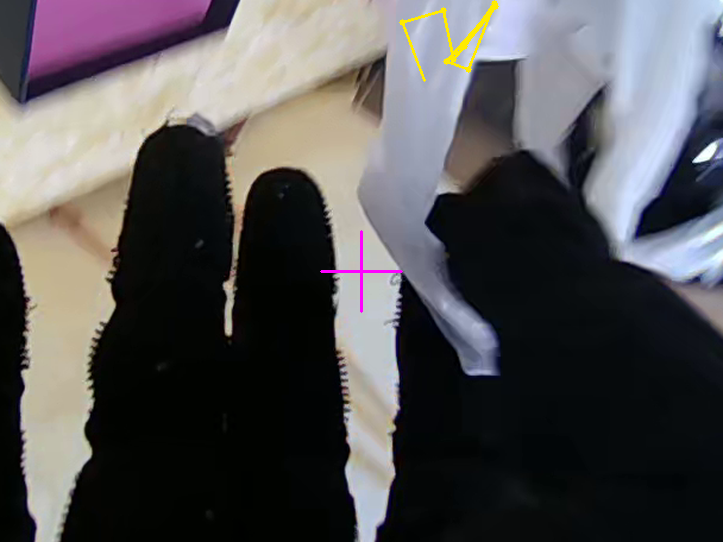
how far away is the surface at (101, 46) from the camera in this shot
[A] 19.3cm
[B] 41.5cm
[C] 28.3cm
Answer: [C] 28.3cm
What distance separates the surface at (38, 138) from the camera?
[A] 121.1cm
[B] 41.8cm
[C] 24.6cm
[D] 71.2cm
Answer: [B] 41.8cm
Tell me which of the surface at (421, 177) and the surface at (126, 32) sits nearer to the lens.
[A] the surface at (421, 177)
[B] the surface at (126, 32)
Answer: [A] the surface at (421, 177)
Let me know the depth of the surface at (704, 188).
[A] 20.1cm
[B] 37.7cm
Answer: [A] 20.1cm
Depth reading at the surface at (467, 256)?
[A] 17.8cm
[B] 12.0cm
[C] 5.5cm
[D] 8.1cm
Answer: [D] 8.1cm
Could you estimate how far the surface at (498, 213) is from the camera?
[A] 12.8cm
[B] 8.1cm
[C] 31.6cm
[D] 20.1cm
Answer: [B] 8.1cm
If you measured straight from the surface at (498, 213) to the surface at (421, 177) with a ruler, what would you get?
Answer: 2.1cm.
